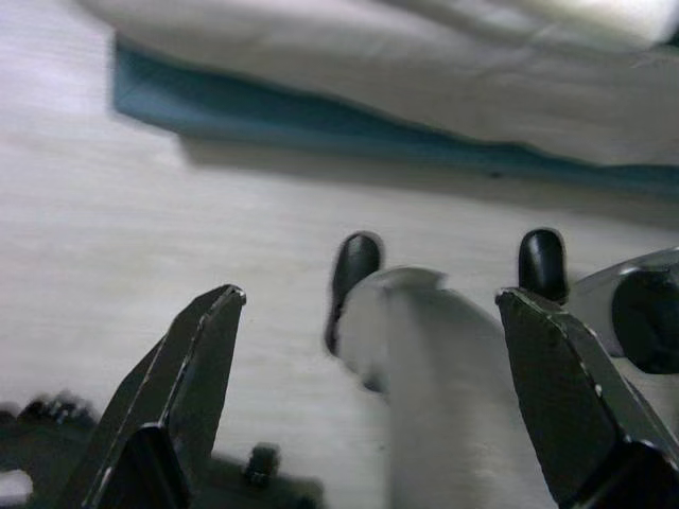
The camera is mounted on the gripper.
(1) Calculate the distance from the surface at (x=597, y=406) to the surface at (x=253, y=238). No need to be exact.
Solution: 60 cm
(2) I'd like the distance from the camera to the surface at (x=153, y=355). No need to be exact.
Solution: 8 cm
(3) Figure out whether the surface at (x=555, y=418) or the surface at (x=106, y=160) is nearer the camera.
Solution: The surface at (x=555, y=418)
(4) If I drew a straight line from the surface at (x=153, y=355) to the surface at (x=106, y=160), how long would it be? No need to be exact.
Solution: 64 cm
